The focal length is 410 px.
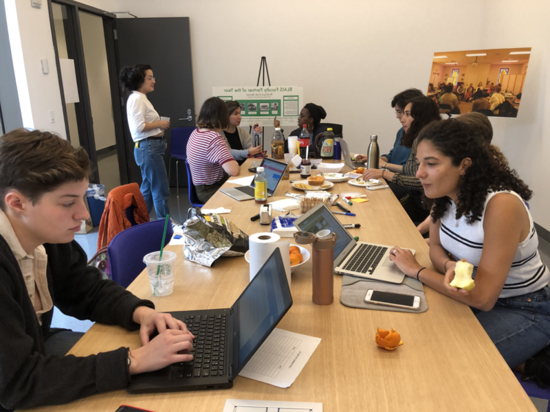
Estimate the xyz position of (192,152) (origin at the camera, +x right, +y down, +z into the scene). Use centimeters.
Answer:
(-65, -43, 326)

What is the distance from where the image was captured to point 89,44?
5816 millimetres

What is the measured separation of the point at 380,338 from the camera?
100cm

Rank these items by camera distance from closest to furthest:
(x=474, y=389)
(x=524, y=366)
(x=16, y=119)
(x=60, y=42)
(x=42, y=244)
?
(x=474, y=389) < (x=42, y=244) < (x=524, y=366) < (x=16, y=119) < (x=60, y=42)

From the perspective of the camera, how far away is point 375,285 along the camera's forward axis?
4.31ft

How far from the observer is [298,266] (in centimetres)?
142

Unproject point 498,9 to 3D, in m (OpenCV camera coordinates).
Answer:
(2.58, -2.27, 4.77)

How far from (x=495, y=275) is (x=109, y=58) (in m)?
5.43

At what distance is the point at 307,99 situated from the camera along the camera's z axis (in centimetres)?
566

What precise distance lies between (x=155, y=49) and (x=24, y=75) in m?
1.97

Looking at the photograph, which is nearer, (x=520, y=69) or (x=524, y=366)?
(x=524, y=366)

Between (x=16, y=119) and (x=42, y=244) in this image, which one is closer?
(x=42, y=244)

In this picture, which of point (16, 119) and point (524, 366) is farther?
point (16, 119)

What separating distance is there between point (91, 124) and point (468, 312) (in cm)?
477

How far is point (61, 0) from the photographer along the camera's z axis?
4.22 metres

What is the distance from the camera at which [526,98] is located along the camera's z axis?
4102 mm

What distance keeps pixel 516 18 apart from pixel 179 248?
14.5 feet

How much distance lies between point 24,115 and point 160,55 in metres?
2.09

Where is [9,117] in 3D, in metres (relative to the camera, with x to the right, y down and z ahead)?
(-2.42, -0.81, 3.77)

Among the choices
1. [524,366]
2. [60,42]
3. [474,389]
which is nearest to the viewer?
[474,389]

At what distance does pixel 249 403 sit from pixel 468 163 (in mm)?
1076

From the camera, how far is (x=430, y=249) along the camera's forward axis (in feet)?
5.04

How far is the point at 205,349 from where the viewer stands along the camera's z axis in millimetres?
996
